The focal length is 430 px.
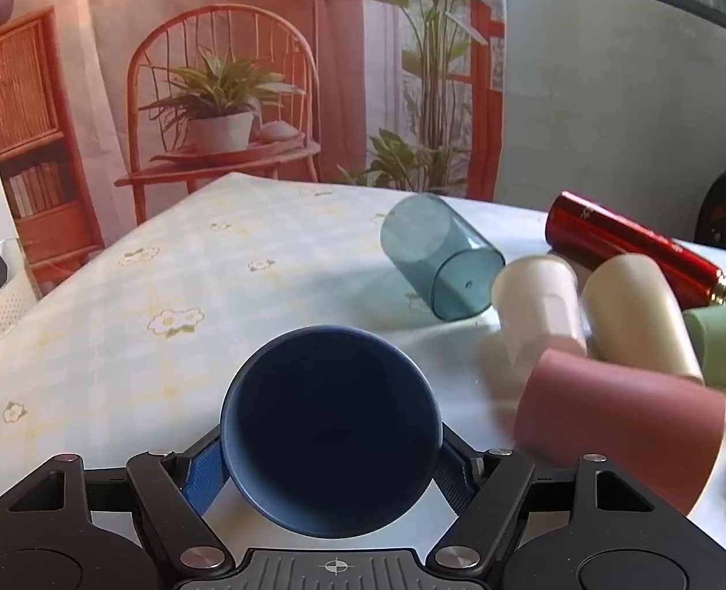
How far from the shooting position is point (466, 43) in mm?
891

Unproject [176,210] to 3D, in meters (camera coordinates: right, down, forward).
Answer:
(-0.237, -0.112, 0.512)

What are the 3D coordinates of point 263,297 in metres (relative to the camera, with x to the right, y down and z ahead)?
(-0.079, 0.002, 0.338)

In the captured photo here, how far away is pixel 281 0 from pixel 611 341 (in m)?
0.85

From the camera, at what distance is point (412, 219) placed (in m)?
0.33

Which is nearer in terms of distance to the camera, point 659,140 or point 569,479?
point 569,479

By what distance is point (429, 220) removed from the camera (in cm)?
31.8

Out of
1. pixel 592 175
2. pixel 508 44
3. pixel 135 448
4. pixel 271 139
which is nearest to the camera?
pixel 135 448

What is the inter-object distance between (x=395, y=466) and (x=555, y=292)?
17.5cm

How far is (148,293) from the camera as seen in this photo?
34.6 centimetres

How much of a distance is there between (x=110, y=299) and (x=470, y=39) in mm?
962

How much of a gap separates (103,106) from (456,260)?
79.9 cm

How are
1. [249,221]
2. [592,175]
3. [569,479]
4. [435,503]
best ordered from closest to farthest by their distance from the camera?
1. [569,479]
2. [435,503]
3. [249,221]
4. [592,175]

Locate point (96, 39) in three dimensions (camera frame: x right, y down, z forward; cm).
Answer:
(-50.5, -51.7, 61.7)

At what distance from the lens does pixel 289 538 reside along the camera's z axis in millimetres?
169

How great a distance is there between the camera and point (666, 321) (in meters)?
0.22

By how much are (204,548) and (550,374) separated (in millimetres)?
179

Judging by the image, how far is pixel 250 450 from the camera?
11.6cm

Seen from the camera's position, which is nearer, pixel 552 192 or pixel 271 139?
pixel 271 139

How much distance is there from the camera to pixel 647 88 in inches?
40.75

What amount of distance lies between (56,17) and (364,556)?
967 millimetres

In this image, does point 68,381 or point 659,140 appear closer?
point 68,381

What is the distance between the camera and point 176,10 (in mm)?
655
